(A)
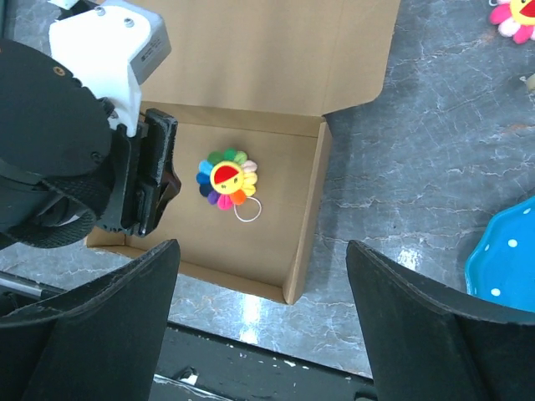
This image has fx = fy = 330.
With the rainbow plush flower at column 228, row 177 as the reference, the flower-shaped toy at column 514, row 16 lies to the right in the picture.
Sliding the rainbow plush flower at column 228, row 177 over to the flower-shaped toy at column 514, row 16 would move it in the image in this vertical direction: up.
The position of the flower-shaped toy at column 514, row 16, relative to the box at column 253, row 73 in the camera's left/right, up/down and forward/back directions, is 0.251 m to the right, 0.042 m up and 0.033 m back.
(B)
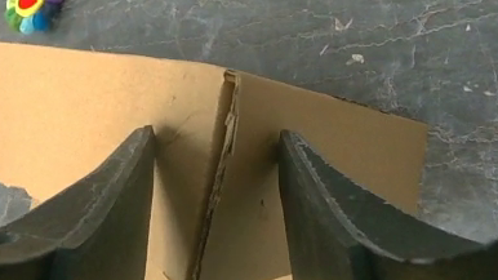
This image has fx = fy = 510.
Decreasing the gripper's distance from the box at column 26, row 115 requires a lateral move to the left.
